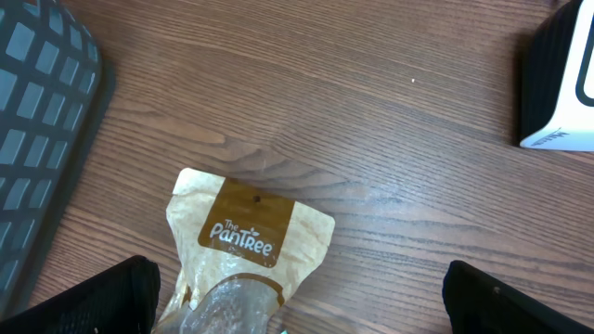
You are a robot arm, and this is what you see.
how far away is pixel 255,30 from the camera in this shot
About 32.3 centimeters.
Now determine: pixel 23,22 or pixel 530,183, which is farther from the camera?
Pixel 530,183.
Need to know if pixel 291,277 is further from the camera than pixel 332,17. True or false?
False.
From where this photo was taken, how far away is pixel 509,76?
About 30.3 centimeters.
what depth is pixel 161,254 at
About 29.8 centimeters.
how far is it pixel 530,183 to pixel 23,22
About 43.1 centimeters.
